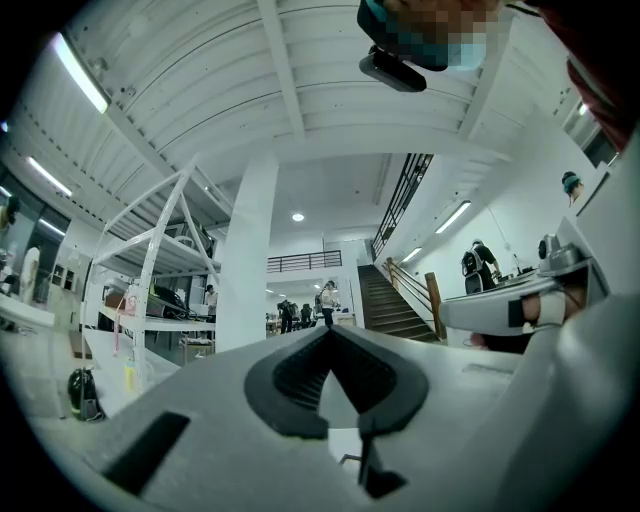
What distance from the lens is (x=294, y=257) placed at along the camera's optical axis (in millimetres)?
6745

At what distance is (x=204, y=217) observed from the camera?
105.9cm

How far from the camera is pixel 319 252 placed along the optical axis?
6.861 m

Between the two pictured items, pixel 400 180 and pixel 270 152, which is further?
pixel 400 180

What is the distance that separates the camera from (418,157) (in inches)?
101.63

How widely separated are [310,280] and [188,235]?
5.802 metres

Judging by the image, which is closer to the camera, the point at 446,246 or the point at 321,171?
the point at 446,246

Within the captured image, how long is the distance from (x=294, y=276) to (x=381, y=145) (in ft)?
18.895

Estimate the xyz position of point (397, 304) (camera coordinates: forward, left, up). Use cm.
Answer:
(339.6, -179.4, -124.2)

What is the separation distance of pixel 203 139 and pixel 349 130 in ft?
5.472

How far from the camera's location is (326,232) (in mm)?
7316

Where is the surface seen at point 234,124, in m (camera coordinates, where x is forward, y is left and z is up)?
(1.158, 0.955, 1.379)

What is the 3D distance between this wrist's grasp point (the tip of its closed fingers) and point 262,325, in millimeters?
955

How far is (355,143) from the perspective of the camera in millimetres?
1341

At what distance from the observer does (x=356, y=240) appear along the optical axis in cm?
724.8

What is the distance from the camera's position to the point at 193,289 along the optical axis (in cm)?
516.9

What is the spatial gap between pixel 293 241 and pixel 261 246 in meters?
6.194

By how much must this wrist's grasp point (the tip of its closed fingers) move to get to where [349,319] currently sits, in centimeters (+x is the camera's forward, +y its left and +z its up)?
(257.2, -46.1, -118.0)

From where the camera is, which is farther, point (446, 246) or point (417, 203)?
point (446, 246)

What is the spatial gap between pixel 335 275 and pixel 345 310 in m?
3.455

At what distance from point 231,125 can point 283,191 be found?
452.8cm

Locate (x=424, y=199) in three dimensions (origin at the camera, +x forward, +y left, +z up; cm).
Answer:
(240.1, -184.7, 101.4)

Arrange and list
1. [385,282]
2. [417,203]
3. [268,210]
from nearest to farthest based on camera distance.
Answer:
[268,210] → [417,203] → [385,282]

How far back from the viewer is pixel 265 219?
1.119m

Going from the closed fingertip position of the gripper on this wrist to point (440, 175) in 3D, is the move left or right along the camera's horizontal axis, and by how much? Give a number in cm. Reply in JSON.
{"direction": "right", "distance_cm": 176.1}

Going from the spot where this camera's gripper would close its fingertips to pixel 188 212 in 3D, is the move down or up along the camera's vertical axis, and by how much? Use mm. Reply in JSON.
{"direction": "up", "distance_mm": 280}

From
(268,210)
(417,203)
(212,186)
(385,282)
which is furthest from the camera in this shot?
(385,282)
